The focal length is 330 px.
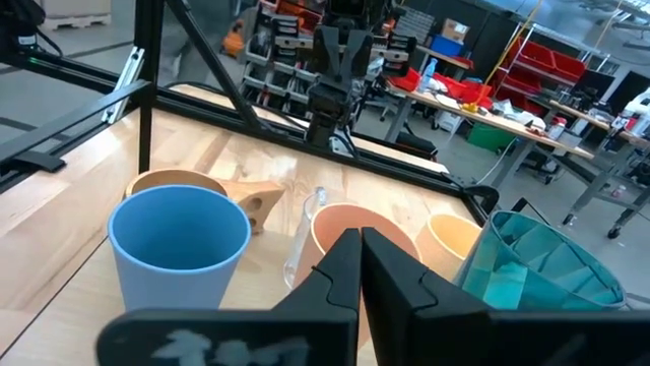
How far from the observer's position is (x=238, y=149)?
0.611 m

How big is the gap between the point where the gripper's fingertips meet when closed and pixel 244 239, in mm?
122

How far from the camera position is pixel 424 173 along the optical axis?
0.775 metres

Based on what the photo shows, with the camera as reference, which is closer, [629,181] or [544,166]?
[629,181]

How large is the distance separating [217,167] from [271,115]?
308 millimetres

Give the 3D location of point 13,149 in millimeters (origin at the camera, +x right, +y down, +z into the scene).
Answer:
(-159, -18, 166)

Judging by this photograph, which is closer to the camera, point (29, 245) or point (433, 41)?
point (29, 245)

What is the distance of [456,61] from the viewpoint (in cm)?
363.7

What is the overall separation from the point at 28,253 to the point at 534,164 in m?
4.600

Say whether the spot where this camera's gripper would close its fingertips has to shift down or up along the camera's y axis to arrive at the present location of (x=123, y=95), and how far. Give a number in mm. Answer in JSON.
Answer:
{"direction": "up", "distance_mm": 88}

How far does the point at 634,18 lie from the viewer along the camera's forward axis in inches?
167.14

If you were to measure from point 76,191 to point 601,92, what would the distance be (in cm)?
464.9

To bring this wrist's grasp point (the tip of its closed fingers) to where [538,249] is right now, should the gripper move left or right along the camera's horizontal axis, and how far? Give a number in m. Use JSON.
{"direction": "right", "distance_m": 0.157}

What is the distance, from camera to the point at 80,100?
87.43 inches

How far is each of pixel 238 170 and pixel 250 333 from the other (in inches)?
21.27

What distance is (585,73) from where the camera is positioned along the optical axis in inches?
142.30

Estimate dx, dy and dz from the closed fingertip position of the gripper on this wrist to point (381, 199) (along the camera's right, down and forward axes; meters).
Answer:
(0.096, 0.011, 0.523)

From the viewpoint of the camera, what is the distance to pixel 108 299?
254 millimetres

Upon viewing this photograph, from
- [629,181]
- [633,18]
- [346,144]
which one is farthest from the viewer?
[633,18]

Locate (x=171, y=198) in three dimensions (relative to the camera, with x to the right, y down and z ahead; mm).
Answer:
(-110, 10, 232)

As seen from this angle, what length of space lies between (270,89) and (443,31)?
2.536m

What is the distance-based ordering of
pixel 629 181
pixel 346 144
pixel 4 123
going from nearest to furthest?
pixel 346 144 → pixel 4 123 → pixel 629 181

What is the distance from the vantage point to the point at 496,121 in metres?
2.297

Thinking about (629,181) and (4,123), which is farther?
(629,181)

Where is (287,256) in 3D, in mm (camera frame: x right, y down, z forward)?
(-41, 78, 358)

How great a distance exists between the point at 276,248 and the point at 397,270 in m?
0.303

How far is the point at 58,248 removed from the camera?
1.064 feet
